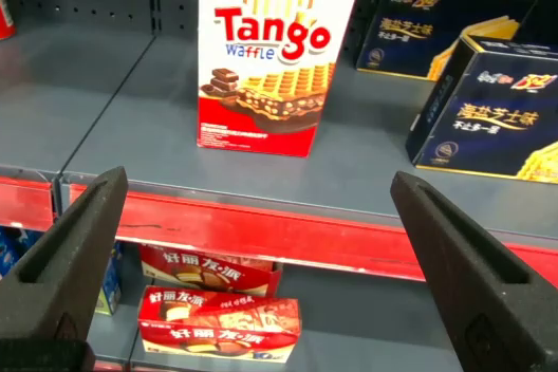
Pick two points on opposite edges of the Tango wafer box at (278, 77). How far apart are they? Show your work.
True span ≈ 9.7 cm
Endpoints: (198, 77), (332, 78)
Span in the image = √((332 - 198)² + (78 - 77)²) = 134 px
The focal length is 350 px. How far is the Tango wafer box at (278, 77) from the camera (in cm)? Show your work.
Depth = focal length × true span / span in the image = 350 × 9.7 / 134 = 25.3 cm
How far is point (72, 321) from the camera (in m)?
0.08
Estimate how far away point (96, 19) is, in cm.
45.0
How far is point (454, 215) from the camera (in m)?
0.10
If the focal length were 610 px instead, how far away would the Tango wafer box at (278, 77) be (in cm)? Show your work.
Depth = focal length × true span / span in the image = 610 × 9.7 / 134 = 44.2 cm
